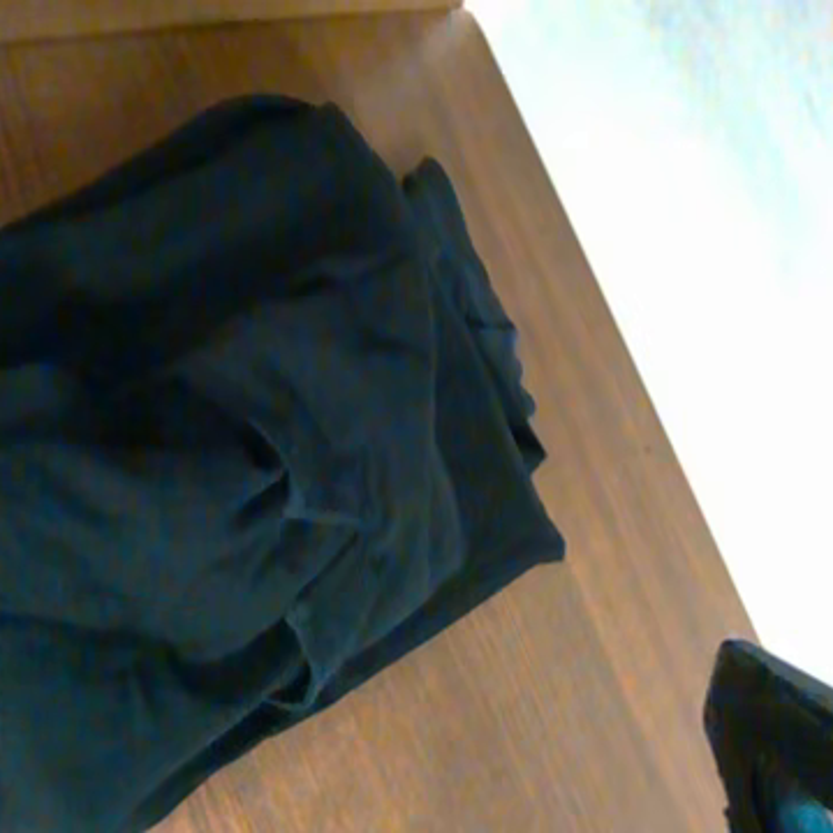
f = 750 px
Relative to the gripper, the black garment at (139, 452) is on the left.
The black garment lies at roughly 26.8 centimeters from the camera.
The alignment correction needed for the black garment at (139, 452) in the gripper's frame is 7.6 centimeters left and 5.7 centimeters down.
